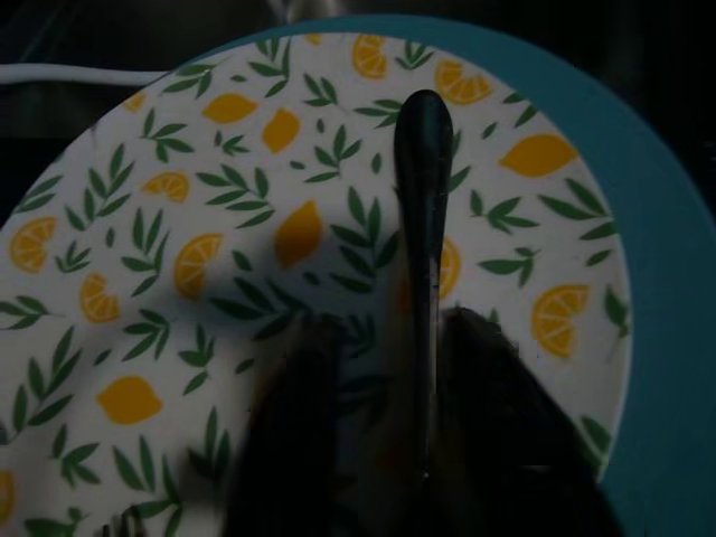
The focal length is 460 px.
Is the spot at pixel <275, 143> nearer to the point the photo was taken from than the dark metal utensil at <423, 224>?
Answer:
no
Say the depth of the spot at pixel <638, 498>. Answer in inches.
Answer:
3.4 in
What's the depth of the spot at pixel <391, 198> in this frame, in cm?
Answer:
12.4 cm
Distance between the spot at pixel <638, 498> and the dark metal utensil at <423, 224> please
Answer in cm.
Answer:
7.1 cm
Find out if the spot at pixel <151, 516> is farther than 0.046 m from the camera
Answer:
yes
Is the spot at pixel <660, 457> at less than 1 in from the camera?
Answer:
no
